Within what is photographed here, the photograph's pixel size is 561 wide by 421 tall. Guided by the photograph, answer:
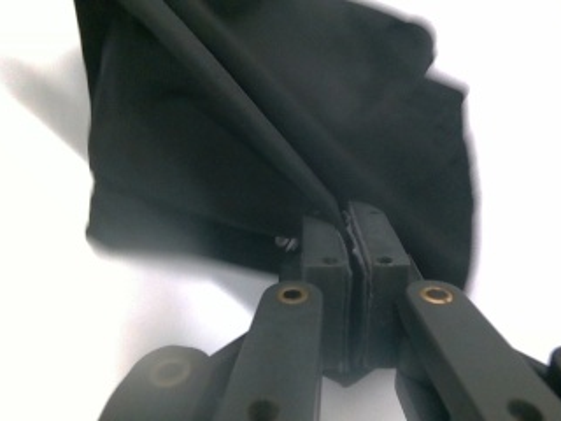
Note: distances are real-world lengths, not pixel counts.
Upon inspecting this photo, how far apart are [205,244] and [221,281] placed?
14 mm

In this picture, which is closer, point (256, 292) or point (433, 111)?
point (256, 292)

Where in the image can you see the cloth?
(269,123)

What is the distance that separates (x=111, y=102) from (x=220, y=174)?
5.6cm

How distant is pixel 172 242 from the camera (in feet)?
0.442

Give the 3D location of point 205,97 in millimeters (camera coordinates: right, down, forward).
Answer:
(-26, -41, 138)

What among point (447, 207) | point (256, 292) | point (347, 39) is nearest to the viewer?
point (256, 292)

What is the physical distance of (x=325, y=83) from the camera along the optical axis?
0.190m

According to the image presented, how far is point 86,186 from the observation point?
0.172 metres

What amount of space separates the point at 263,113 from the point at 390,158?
0.205ft

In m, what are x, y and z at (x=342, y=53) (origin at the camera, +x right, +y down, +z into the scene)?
(0.034, -0.086, 0.206)

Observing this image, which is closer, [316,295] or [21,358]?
[316,295]

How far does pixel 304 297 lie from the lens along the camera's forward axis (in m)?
0.069

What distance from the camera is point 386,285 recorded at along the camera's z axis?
0.076m

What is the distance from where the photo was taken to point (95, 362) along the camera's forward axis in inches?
4.91

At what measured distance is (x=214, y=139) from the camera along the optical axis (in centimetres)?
13.9

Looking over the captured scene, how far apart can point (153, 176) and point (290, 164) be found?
5.3cm

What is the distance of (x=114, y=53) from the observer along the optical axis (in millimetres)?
153
